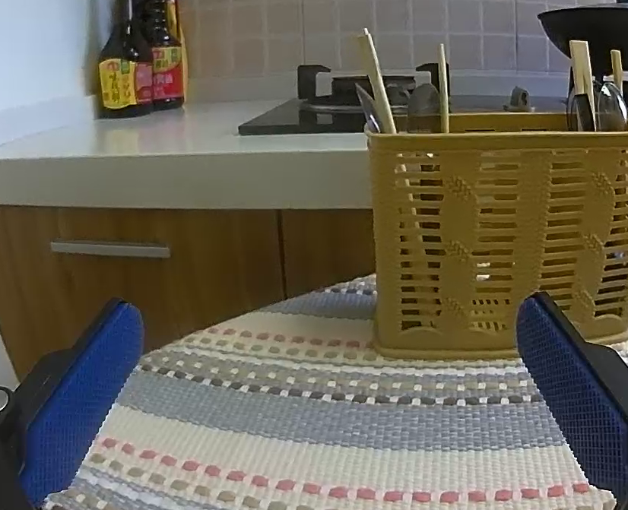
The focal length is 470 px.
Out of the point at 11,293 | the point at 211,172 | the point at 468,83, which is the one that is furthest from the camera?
the point at 468,83

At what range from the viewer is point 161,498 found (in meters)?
0.20

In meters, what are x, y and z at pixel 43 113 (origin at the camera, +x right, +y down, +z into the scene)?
(-0.403, -0.191, 0.586)

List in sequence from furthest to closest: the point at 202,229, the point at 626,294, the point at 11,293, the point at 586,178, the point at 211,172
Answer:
the point at 11,293 > the point at 202,229 > the point at 211,172 > the point at 626,294 > the point at 586,178

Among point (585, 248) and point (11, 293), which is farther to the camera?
point (11, 293)

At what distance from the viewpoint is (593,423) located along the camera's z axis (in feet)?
0.24

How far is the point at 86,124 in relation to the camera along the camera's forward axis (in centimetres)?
64.1

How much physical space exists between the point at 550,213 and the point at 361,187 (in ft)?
0.54

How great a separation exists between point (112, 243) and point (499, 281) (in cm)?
34.8

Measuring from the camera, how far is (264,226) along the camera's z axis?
408mm

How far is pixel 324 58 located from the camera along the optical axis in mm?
880

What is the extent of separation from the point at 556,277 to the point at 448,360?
85 mm

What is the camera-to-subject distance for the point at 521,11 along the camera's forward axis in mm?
794

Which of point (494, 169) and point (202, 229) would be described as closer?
point (494, 169)

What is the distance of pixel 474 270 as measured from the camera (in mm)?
260

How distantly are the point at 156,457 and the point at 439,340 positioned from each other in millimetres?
181

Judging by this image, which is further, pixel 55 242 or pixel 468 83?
pixel 468 83

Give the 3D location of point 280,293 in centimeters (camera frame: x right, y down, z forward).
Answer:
(-3.1, 3.6, 43.7)

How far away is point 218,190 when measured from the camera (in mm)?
383

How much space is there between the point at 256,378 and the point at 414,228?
0.13 m

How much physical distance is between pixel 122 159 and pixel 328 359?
0.25m

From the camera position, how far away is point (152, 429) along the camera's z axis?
0.24 m

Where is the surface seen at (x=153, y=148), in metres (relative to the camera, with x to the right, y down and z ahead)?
(-0.149, -0.094, 0.406)
